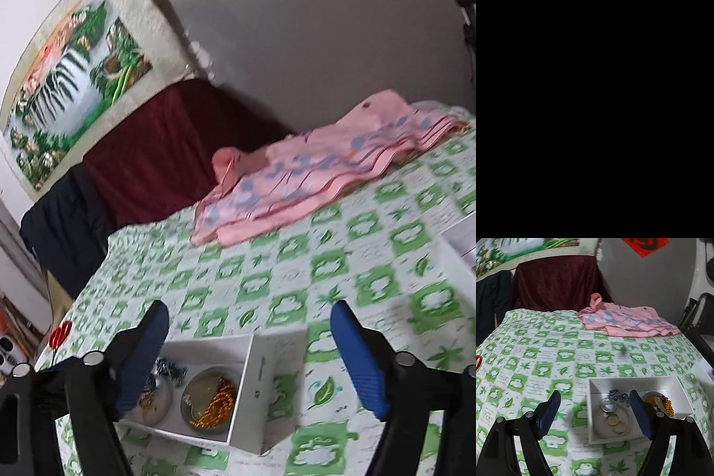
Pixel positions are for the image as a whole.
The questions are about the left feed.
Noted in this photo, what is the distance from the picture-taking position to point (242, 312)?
0.296 metres

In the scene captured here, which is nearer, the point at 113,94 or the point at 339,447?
the point at 339,447

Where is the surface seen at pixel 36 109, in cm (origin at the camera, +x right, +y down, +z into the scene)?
(-84.5, -53.0, 79.5)

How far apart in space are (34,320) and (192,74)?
8.839 ft

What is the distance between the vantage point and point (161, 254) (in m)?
0.535

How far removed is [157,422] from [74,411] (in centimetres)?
22.3

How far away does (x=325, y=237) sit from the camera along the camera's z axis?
31.9cm

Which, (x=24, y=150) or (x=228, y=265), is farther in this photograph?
(x=24, y=150)

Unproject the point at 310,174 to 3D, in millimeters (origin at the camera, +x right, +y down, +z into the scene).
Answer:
(116, -102, 415)

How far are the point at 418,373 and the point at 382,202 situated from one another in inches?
11.43

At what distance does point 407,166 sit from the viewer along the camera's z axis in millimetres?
331

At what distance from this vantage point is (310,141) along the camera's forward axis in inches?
24.36

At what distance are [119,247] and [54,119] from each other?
640mm

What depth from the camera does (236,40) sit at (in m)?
0.577

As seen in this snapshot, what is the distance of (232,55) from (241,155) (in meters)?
0.292

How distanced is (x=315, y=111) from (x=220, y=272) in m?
0.525

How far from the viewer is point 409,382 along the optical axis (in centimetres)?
6.0

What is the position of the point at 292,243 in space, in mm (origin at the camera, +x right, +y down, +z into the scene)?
(71, 7, 345)

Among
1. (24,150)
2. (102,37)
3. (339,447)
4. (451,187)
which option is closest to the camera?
(339,447)

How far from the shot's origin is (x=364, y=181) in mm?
363

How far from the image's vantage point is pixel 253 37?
56.1 cm

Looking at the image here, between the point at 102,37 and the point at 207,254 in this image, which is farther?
the point at 102,37

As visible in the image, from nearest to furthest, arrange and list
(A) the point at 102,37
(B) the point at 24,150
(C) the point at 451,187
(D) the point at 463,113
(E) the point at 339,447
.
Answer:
(E) the point at 339,447 < (C) the point at 451,187 < (D) the point at 463,113 < (A) the point at 102,37 < (B) the point at 24,150
